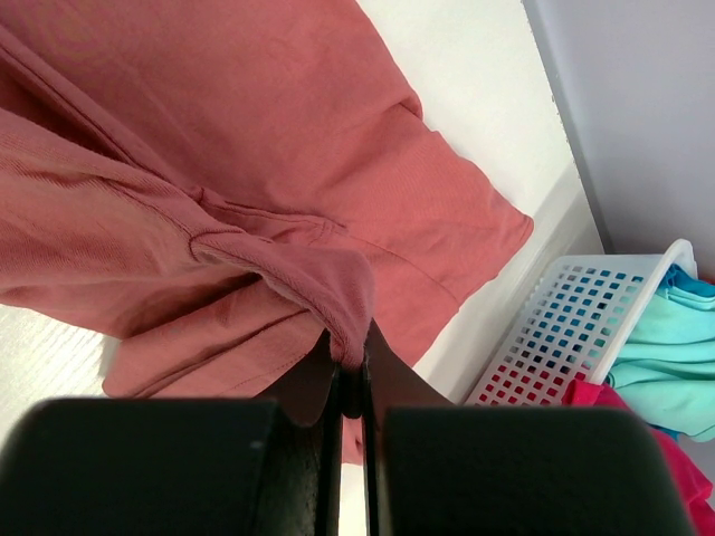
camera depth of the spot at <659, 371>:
0.40 m
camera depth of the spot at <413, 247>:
0.29 m
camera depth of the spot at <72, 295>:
0.18 m
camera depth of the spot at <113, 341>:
0.21 m
